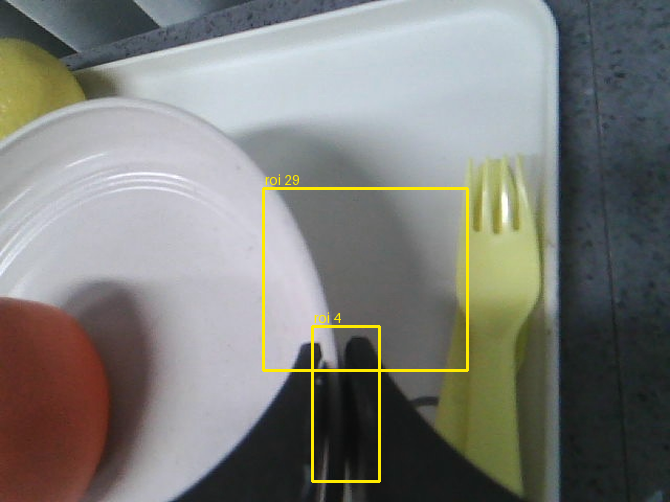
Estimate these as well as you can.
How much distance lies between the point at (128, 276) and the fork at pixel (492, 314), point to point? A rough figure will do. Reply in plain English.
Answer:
That's roughly 5 inches.
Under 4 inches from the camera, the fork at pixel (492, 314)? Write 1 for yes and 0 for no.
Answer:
0
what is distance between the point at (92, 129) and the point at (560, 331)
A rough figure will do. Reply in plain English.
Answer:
Close to 6 inches.
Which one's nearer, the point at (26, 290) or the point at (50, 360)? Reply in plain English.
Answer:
The point at (50, 360) is nearer the lens.
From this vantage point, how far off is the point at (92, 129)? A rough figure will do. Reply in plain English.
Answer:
Around 7 inches.
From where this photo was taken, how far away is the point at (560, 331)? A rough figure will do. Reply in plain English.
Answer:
Maybe 6 inches.
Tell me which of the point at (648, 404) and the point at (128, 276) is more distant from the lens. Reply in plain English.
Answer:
The point at (128, 276) is farther.
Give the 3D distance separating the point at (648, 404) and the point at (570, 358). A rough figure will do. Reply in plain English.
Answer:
Around 1 inch.
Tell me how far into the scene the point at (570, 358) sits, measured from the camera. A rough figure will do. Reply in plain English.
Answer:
Around 6 inches.
